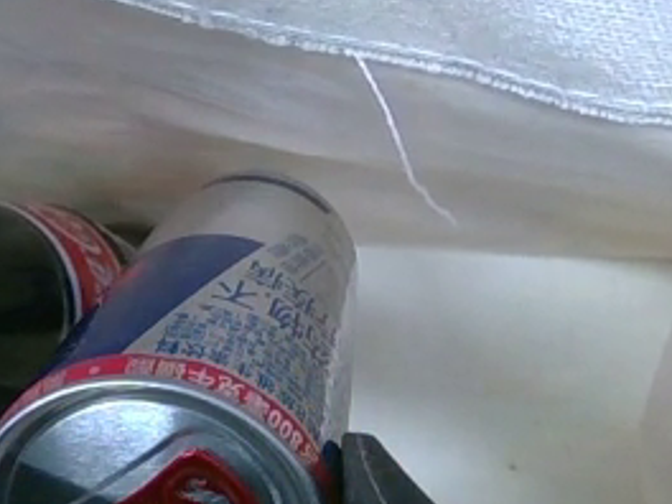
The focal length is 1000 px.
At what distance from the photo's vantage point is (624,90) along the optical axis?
0.455ft

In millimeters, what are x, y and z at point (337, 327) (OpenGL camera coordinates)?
(0, -13, -177)

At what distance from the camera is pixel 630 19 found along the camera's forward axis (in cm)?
12.9

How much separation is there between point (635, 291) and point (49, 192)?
0.20m

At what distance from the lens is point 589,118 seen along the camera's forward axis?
0.475 feet

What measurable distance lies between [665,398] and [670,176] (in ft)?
0.59

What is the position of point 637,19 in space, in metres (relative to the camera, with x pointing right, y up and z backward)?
(0.036, 0.028, -0.128)

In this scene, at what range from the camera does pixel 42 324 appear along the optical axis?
22.4 cm

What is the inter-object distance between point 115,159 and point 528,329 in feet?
0.54

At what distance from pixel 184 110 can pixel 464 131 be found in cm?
7.6

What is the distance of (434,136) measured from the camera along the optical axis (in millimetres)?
176

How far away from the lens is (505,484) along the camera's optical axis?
36.4 cm

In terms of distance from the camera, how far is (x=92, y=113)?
0.787 ft

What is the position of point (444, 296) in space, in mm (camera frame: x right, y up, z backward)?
(38, -17, -370)

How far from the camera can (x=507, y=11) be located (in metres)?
0.13

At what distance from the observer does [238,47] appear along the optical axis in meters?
0.15

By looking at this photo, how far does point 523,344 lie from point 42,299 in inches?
7.74
